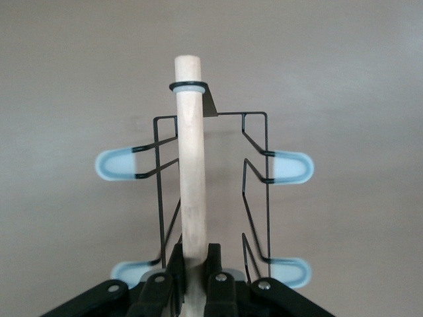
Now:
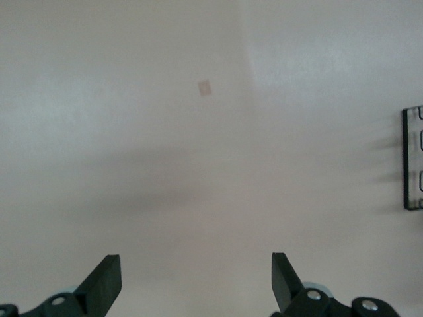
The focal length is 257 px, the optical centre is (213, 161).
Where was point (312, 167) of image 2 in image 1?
[277, 217]
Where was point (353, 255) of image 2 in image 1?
out of view
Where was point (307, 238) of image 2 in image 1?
hidden
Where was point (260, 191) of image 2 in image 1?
hidden
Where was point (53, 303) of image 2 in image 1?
on the gripper
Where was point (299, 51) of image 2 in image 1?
[249, 77]
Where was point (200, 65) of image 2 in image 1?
[132, 98]
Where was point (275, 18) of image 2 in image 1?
[217, 40]
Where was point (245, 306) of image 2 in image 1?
out of view
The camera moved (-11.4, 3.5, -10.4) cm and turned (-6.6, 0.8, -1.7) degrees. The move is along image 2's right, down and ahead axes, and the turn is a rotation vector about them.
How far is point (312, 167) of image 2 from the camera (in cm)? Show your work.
Match in image 1: (277, 217)
Lens distortion: small
With the camera's turn undone = (277, 217) rotated by (6.6, -0.8, 1.7) degrees = (271, 188)
Disparity in x = 271 - 312 = -41 px
Pixels from centre = 271 - 213 = 58 px
Depth = (focal length * move right - pixels from centre * move ahead) / disparity = (257 * (-11.4) - 58 * (-10.4)) / (-41) = (-2929.8 - (-603.2)) / (-41) = -2326.6 / (-41) = 56.7 cm
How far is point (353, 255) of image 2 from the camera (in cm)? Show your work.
Match in image 1: out of view, so can't triangulate
Depth: about 59.9 cm
